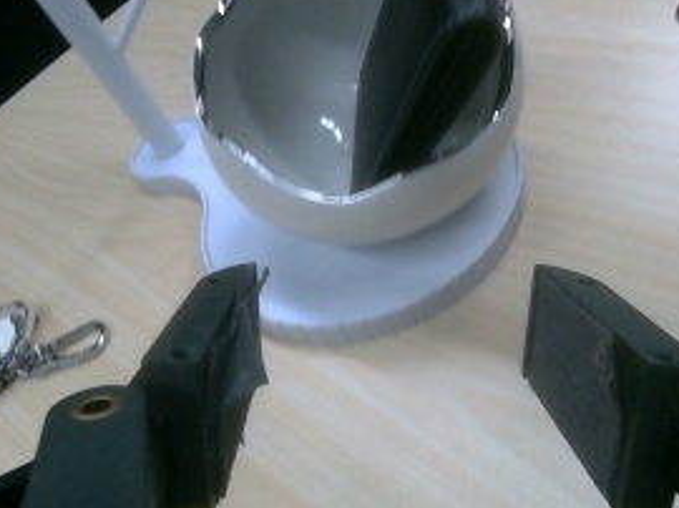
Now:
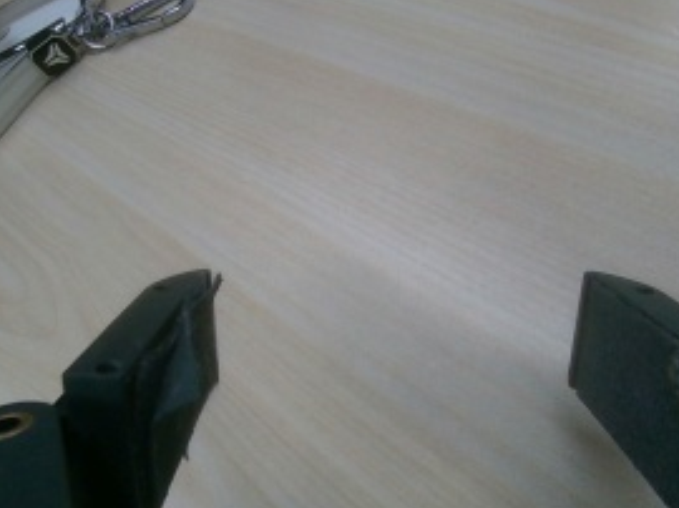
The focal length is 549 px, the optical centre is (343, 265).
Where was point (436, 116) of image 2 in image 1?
[281, 495]
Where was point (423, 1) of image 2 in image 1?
[280, 372]
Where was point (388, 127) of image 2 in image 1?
[245, 500]
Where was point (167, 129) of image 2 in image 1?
hidden
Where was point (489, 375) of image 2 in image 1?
out of view
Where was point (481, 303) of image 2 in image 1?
out of view
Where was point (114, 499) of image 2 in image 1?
on the gripper
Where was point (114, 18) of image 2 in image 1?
[42, 350]
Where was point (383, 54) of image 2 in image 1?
[247, 422]
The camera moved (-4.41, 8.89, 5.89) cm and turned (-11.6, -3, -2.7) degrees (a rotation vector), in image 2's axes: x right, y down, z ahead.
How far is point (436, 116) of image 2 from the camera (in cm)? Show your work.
In image 1: (281, 495)
Lens distortion: small
With the camera's turn undone = (281, 495) rotated by (11.6, 3, 2.7) degrees = (305, 370)
Shift in y = 370 − 116 = 254 px
Pixels from centre = 370 − 265 = 105 px
Depth = (focal length × move down − pixels from centre × move ahead) ÷ shift = (549 × 8.89 − 105 × 5.89) ÷ 254 = (4880.61 − 618.45) ÷ 254 = 4262.16 ÷ 254 = 16.8 cm
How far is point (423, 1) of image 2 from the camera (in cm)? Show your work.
In image 1: (280, 372)
Lens distortion: small
With the camera's turn undone = (280, 372) rotated by (11.6, 3, 2.7) degrees = (308, 257)
Shift in y = 257 − 1 = 256 px
Pixels from centre = 257 − 265 = -8 px
Depth = (focal length × move down − pixels from centre × move ahead) ÷ shift = (549 × 8.89 − (-8) × 5.89) ÷ 256 = (4880.61 − (-47.12)) ÷ 256 = 4927.73 ÷ 256 = 19.2 cm
